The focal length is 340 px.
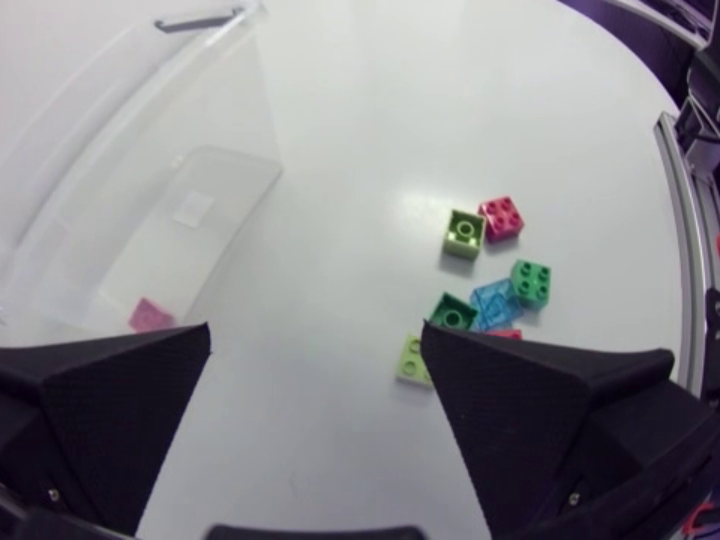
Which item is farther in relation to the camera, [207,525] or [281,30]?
[281,30]

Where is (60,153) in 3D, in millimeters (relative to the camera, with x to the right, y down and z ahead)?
(-278, -106, 213)

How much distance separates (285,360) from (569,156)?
0.36 metres

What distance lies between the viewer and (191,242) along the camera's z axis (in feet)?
0.81

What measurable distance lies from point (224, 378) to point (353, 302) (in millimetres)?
124

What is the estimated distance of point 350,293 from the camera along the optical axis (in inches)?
10.92

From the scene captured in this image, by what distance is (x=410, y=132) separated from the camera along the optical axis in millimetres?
347

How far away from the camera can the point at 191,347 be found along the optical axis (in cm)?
8.6

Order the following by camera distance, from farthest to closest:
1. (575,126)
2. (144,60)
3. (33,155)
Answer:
(575,126) > (144,60) > (33,155)

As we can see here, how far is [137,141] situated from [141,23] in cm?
22.3

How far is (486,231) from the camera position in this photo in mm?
283

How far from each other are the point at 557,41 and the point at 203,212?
637mm

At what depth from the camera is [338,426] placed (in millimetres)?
233

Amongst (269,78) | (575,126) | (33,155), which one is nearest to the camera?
(33,155)

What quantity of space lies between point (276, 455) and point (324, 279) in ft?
0.49

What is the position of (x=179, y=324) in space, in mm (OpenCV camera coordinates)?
(-162, 52, 274)

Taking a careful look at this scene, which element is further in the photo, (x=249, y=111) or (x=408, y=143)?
(x=408, y=143)

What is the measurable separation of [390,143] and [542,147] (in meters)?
0.17

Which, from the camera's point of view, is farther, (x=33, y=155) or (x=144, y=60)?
(x=144, y=60)

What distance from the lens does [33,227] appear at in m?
0.36

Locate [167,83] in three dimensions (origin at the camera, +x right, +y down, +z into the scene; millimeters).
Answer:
(-106, -104, 147)

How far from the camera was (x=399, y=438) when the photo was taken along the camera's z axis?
22.6 cm

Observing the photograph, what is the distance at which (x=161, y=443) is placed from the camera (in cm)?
6.7
